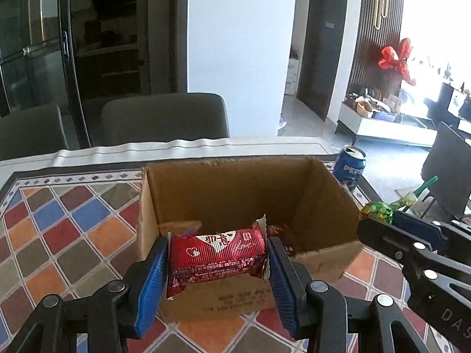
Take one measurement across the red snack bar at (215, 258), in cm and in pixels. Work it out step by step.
Physical size ≈ 4.7 cm
Opposite edges: (168, 266), (265, 251)
Size in pixels = sqrt((265 - 168)^2 + (266 - 251)^2) = 98 px
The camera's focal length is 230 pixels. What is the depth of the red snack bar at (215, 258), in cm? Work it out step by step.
Distance = focal length * physical size / size in pixels = 230 * 4.7 / 98 = 11.0 cm
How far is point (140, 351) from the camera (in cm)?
22.6
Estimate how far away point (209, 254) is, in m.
0.104
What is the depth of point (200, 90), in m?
1.267
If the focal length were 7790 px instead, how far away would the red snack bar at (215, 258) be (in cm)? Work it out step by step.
Distance = focal length * physical size / size in pixels = 7790 * 4.7 / 98 = 373.6 cm
